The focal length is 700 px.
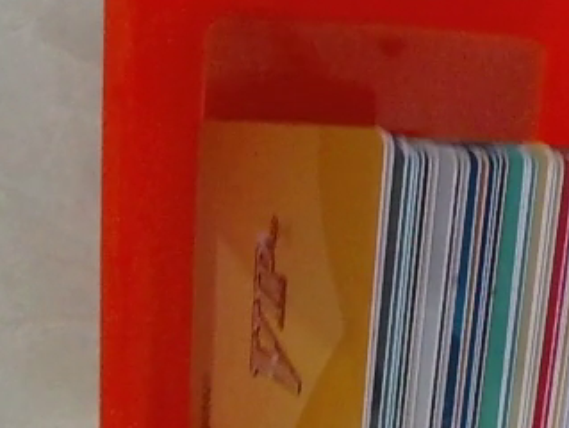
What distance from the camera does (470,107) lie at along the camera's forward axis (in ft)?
0.507

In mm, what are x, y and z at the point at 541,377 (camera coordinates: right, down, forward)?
(45, 29, 119)

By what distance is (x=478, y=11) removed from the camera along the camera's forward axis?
0.141m

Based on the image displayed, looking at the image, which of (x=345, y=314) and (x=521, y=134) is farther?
(x=521, y=134)

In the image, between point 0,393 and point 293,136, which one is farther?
point 0,393

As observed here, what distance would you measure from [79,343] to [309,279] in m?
0.065

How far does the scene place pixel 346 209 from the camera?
0.397 ft

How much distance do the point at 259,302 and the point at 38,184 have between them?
0.189 feet

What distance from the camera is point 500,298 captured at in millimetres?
117

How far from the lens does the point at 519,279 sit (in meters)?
0.117

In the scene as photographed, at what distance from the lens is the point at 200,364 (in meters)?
0.155

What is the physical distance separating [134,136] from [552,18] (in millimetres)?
84

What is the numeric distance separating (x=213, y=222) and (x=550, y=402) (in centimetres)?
7.8

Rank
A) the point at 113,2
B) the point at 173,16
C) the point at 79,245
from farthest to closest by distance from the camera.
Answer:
the point at 79,245
the point at 173,16
the point at 113,2

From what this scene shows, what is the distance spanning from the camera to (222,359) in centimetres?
15.0

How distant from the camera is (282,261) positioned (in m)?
0.135

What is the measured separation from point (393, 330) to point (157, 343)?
50 millimetres

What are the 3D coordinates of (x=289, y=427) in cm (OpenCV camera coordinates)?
(0.1, 4.1, 13.1)

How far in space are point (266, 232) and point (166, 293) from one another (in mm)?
26

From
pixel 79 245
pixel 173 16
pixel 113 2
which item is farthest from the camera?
pixel 79 245

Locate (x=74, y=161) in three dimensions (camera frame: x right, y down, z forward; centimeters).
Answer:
(-4.6, -1.1, 15.9)

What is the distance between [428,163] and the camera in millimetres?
114
